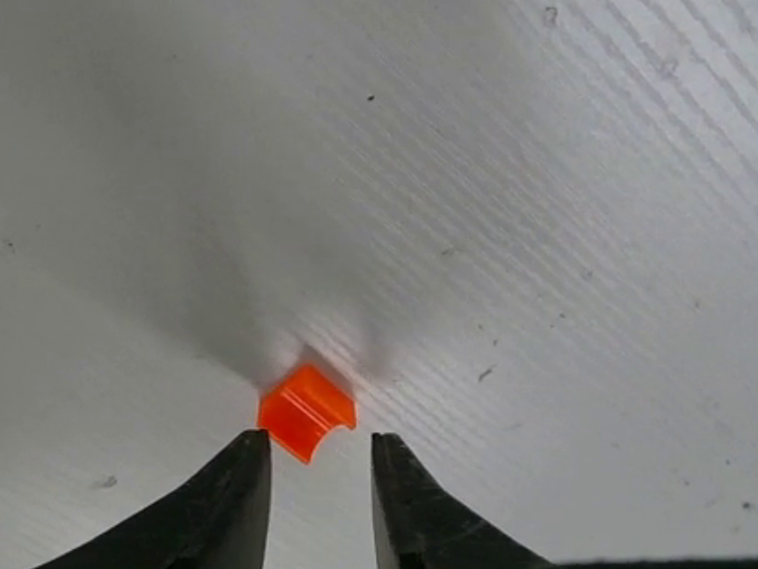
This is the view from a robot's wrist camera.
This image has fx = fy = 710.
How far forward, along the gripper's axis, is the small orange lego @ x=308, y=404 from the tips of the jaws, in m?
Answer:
0.012 metres
